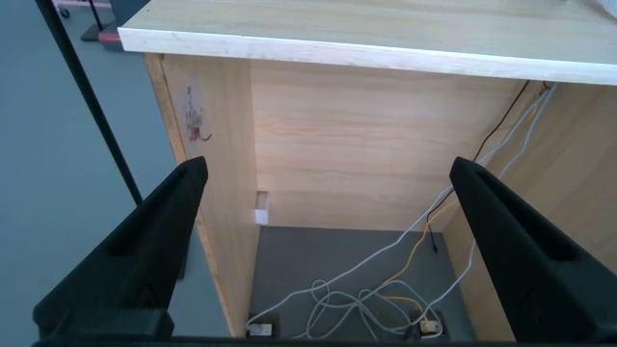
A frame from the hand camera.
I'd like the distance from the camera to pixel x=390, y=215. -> It's about 122.2 cm away.
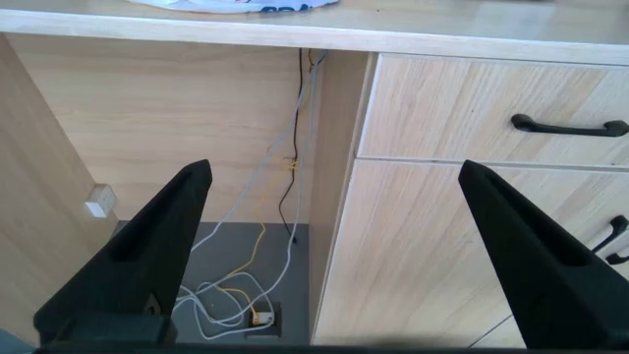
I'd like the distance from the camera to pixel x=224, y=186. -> It's about 113.9 cm away.
